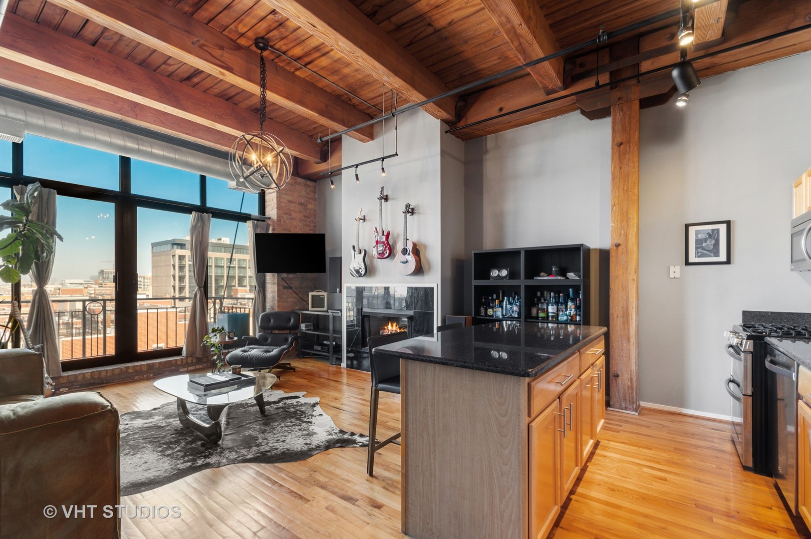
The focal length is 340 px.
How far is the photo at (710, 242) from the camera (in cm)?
313.4
